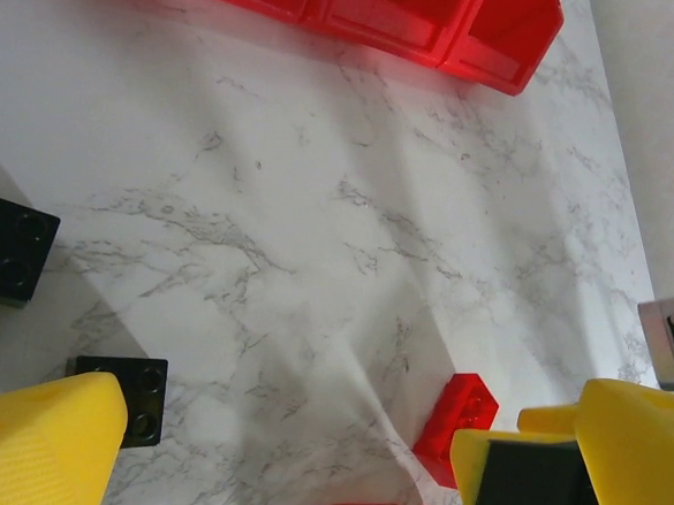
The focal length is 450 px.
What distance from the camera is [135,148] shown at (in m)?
0.203

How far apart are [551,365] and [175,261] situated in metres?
0.339

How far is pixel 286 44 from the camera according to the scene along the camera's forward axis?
0.898 feet

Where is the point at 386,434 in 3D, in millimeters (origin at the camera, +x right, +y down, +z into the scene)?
(29, 106, 259)

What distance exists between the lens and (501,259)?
377mm

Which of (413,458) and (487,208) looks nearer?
(413,458)

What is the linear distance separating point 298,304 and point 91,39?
15.6 cm

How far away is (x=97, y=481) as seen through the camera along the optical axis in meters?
0.086

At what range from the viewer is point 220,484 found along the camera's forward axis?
0.194 m

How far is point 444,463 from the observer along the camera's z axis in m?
0.255

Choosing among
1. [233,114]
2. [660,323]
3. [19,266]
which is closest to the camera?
[19,266]

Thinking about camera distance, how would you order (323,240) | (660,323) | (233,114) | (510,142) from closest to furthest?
1. (660,323)
2. (233,114)
3. (323,240)
4. (510,142)

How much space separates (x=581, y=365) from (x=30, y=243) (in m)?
0.455

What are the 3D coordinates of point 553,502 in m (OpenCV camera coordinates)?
(0.082, 0.094, 0.166)

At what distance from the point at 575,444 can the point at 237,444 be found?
141mm

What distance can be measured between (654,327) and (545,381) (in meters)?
0.205

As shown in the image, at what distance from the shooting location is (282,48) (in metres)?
0.271

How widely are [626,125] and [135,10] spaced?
0.718 m

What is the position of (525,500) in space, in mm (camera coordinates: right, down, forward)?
(74, 98, 173)

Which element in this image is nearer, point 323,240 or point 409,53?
point 323,240

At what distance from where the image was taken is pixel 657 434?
0.241 feet

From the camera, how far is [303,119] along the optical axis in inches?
10.62

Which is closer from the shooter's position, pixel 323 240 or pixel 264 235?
pixel 264 235
